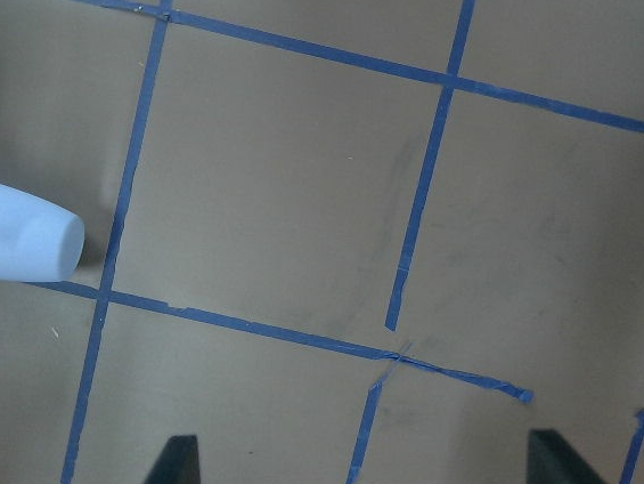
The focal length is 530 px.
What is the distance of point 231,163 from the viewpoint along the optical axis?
0.443m

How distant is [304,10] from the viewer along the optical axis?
0.436m

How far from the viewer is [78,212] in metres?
0.444

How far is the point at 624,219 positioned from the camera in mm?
450

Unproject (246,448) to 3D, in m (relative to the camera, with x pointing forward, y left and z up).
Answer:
(0.457, 0.066, -0.179)

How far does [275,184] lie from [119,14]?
0.187 metres

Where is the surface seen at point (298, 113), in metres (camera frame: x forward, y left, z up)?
(0.441, 0.020, 0.106)

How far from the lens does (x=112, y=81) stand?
43.7 cm

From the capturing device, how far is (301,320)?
1.481 feet

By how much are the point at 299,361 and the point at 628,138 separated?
33.5 centimetres

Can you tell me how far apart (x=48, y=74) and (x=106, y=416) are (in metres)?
0.291

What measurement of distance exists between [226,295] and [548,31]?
34.6cm

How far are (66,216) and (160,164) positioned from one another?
0.084 metres

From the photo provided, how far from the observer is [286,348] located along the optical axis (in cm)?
45.2

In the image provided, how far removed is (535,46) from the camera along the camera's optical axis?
1.444 ft

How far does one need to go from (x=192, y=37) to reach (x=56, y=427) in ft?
1.152

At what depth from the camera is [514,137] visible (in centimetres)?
44.5

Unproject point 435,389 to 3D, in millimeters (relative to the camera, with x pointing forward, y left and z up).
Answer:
(456, -99, -128)
